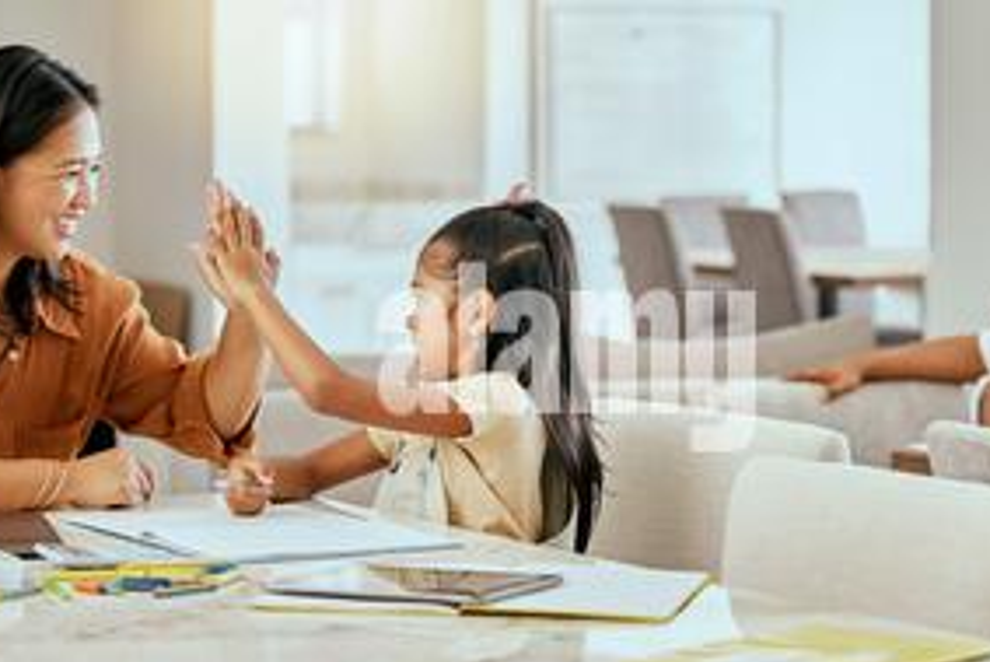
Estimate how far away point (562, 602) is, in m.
1.990
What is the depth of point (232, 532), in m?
2.406
